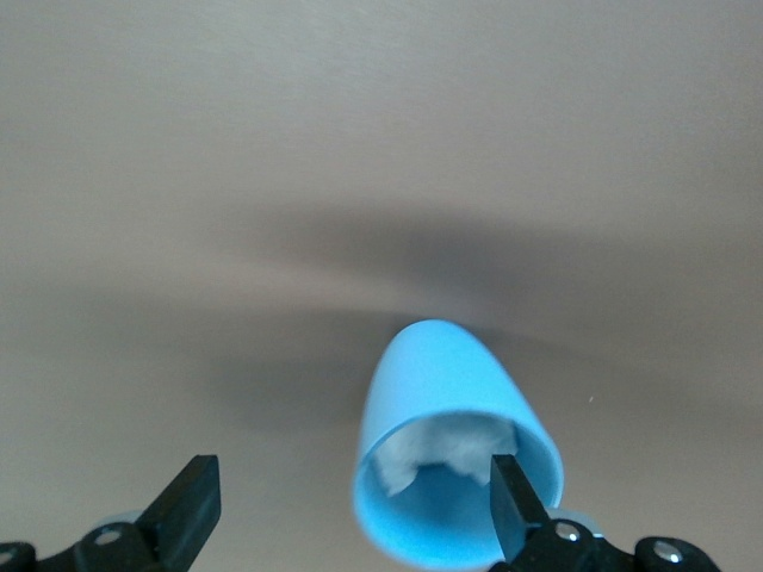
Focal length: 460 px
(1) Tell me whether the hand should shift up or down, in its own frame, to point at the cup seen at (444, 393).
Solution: up
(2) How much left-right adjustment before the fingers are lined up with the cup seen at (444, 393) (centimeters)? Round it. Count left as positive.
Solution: -3
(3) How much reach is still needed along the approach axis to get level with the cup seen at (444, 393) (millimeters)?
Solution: 18
